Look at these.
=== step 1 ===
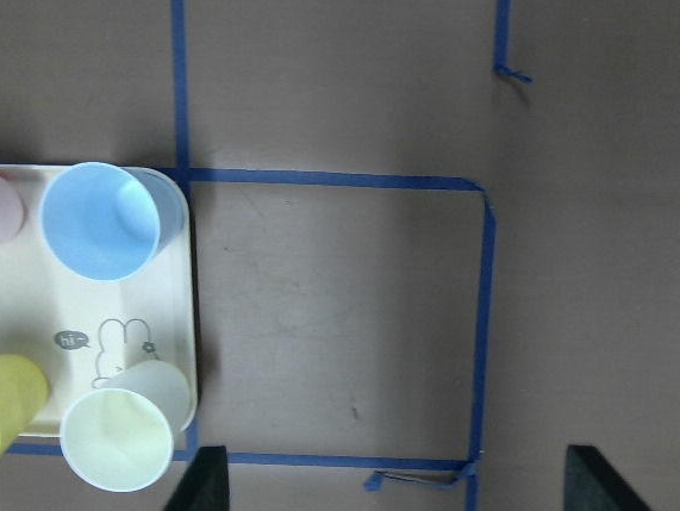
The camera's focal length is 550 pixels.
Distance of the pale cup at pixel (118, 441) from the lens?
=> 43.1 cm
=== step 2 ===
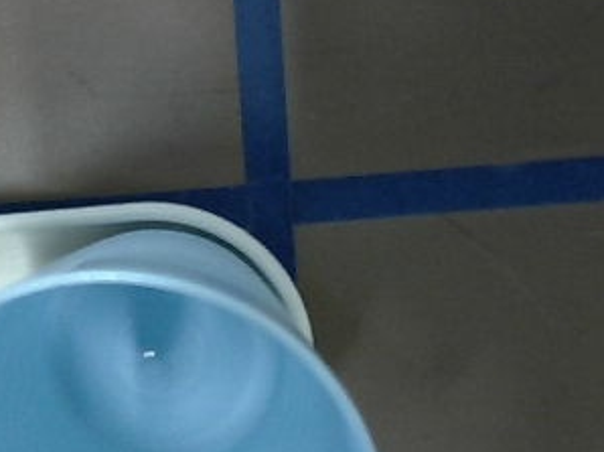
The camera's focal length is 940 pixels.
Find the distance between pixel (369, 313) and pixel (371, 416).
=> 2.5 cm
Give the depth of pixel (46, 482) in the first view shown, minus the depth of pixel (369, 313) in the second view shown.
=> 27.0 cm
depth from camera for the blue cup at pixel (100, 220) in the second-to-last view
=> 41.9 cm
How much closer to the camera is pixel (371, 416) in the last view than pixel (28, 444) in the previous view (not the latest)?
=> 25.9 cm
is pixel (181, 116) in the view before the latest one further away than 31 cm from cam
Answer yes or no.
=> yes
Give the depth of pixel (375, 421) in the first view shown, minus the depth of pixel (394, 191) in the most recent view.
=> 25.4 cm
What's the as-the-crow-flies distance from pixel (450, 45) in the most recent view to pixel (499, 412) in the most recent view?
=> 8.5 cm
